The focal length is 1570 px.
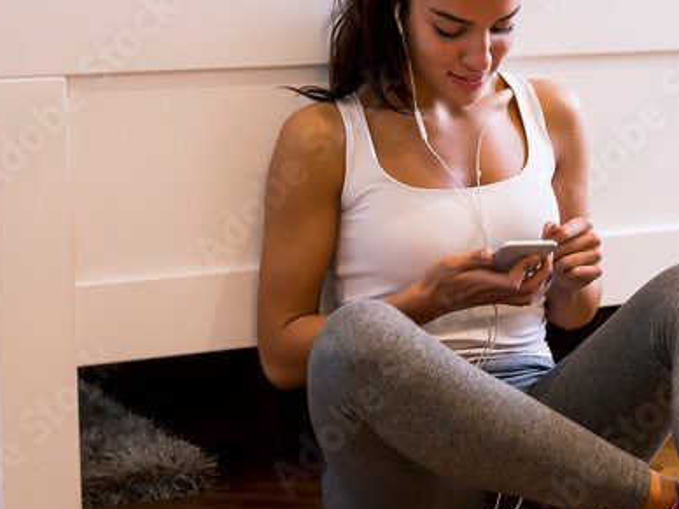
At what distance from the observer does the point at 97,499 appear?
207 centimetres

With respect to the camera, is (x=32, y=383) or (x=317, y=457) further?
(x=317, y=457)

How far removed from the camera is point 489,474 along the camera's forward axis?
1.59 metres

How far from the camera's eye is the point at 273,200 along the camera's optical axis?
5.91ft

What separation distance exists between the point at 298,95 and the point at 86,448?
643 millimetres

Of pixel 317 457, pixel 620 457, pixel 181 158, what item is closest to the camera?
pixel 620 457

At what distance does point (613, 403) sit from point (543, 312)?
0.21 meters

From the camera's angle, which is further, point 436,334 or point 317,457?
point 317,457

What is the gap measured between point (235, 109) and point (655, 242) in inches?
25.0

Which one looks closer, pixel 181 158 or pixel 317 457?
pixel 181 158

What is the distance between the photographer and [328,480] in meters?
1.79

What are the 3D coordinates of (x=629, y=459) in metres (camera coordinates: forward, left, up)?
(1.61, -0.30, -0.21)

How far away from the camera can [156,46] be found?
1.86m

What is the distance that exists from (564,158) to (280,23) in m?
0.39

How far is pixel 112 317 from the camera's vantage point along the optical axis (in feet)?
6.19

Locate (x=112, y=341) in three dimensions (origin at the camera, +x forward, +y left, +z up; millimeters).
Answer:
(1890, 267, -103)

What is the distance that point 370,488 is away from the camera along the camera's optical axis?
1.72m

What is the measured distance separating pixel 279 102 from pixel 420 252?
1.00 ft

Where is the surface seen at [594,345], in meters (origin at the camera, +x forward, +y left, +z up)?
(1.74, -0.28, -0.10)

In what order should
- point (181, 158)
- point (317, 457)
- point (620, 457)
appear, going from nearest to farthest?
point (620, 457) → point (181, 158) → point (317, 457)

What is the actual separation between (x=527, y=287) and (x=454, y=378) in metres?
0.19

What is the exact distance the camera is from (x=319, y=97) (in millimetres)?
1861

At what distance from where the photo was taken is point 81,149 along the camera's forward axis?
185 centimetres
